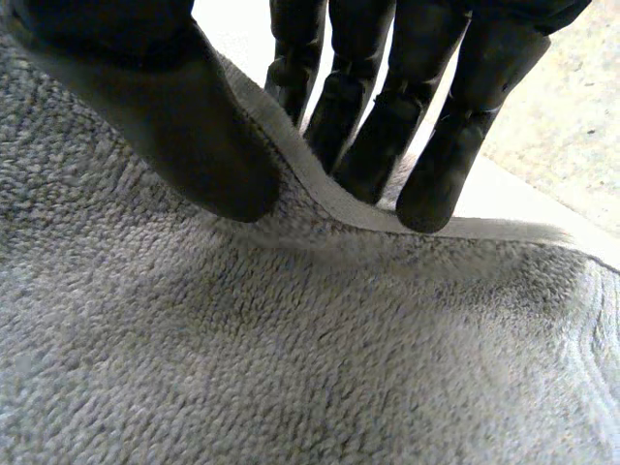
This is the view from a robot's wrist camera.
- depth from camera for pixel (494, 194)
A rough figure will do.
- 501mm
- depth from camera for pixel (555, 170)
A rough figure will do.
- 546mm
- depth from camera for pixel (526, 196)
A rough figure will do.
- 527mm
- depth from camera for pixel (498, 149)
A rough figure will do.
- 625mm
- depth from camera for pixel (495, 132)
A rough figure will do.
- 630mm
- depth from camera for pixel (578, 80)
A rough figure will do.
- 525mm
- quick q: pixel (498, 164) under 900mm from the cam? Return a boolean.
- true
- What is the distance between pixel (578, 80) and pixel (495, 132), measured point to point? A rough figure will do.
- 131mm
